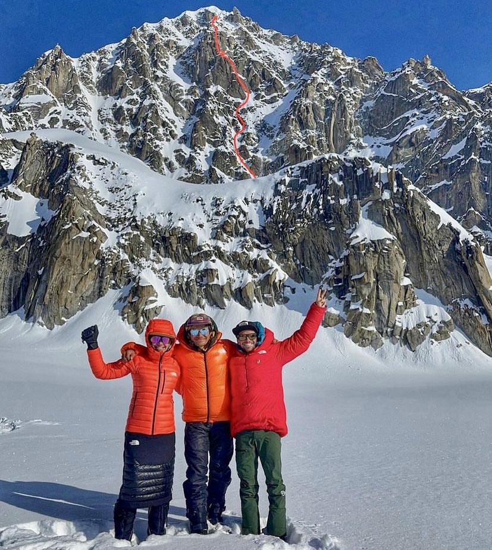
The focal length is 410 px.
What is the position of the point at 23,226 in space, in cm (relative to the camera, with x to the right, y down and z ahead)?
(-3046, -660, 5656)

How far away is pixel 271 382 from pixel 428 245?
48827 millimetres

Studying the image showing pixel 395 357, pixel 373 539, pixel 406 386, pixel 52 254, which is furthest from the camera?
pixel 52 254

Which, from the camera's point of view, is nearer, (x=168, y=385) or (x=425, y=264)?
(x=168, y=385)

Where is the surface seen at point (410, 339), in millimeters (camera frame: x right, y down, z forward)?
(17228, 6741, 43344)

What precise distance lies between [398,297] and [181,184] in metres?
34.2

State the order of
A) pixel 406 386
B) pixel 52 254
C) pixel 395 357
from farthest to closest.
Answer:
pixel 52 254
pixel 395 357
pixel 406 386

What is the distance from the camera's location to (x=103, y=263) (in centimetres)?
5066

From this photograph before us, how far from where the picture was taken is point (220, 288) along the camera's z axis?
49.2 meters

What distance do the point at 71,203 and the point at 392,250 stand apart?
39824 mm

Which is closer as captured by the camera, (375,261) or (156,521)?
(156,521)

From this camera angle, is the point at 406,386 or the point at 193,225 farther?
the point at 193,225

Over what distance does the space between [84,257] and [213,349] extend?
165 feet

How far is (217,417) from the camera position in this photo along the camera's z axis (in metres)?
4.51

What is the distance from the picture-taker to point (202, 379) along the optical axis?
14.8 ft

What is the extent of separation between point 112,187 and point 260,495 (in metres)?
57.6

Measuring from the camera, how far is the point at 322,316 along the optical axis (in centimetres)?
497

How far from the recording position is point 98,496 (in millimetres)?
5434

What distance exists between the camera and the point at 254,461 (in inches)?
173

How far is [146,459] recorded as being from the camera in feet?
13.5

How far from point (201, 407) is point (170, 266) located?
48.1m

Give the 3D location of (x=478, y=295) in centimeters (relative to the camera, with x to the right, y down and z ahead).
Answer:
(2553, 229, 4534)

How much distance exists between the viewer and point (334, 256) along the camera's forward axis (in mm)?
50312
